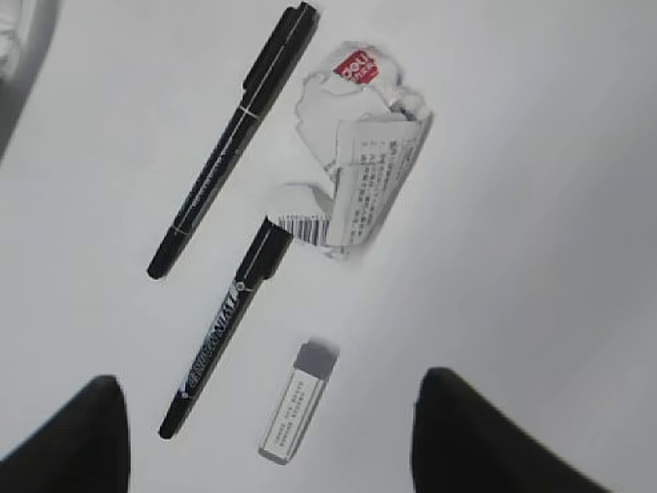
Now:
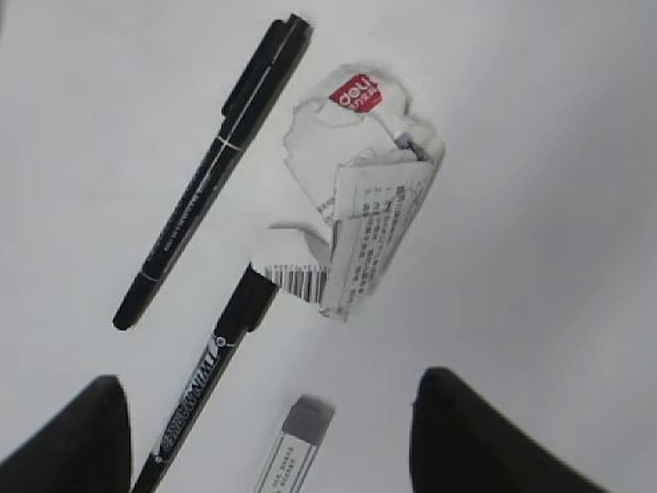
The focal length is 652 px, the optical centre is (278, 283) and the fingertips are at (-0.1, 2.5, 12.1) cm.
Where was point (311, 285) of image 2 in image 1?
[318, 232]
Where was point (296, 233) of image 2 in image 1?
[306, 189]
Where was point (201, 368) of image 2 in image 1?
[223, 311]
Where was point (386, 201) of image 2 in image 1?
[380, 154]
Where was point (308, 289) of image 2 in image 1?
[315, 235]
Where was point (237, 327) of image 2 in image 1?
[255, 274]
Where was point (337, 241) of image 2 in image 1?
[339, 186]
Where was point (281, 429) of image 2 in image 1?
[293, 365]
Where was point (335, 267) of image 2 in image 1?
[336, 208]
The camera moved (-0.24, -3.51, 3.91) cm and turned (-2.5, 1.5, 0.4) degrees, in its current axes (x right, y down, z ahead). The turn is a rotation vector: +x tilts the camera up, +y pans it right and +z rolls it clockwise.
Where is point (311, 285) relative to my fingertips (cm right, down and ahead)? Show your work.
Same point in image 1: (318, 232)
Lens distortion: small
Corrected for the turn = (318, 232) rotated by (2.5, -1.5, -0.4) degrees = (301, 203)
Disparity in y = 203 − 285 = -82 px
Pixels from centre = 203 − 283 = -80 px
Depth = (focal length × move down − pixels from centre × move ahead) ÷ disparity = (652 × (-3.51) − (-80) × 3.91) ÷ (-82) = (-2288.52 − (-312.8)) ÷ (-82) = -1975.72 ÷ (-82) = 24.1 cm
Right of the camera = (x − centre x) × depth ÷ focal length = (311 − 278) × 24.1 ÷ 652 = 1.2 cm
Down from the camera = (y − centre y) × depth ÷ focal length = (285 − 283) × 24.1 ÷ 652 = 0.1 cm
Offset = (right, down, depth) − fingertips = (1.2, 0.1, 24.1) − (-0.1, 2.5, 12.1) = (1.3, -2.4, 12.0) cm
Would closing now pinch that exact spot? no
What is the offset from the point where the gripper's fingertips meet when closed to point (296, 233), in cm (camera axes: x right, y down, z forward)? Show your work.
Same point in image 1: (306, 189)
Lens distortion: small
Corrected for the turn = (306, 189) rotated by (2.5, -1.5, -0.4) degrees = (288, 160)
Disparity in y = 160 − 233 = -73 px
Pixels from centre = 160 − 283 = -123 px
Depth = (focal length × move down − pixels from centre × move ahead) ÷ disparity = (652 × (-3.51) − (-123) × 3.91) ÷ (-73) = (-2288.52 − (-480.93)) ÷ (-73) = -1807.59 ÷ (-73) = 24.8 cm
Right of the camera = (x − centre x) × depth ÷ focal length = (296 − 278) × 24.8 ÷ 652 = 0.7 cm
Down from the camera = (y − centre y) × depth ÷ focal length = (233 − 283) × 24.8 ÷ 652 = -1.9 cm
Offset = (right, down, depth) − fingertips = (0.7, -1.9, 24.8) − (-0.1, 2.5, 12.1) = (0.8, -4.4, 12.7) cm
Would closing now pinch that exact spot? no
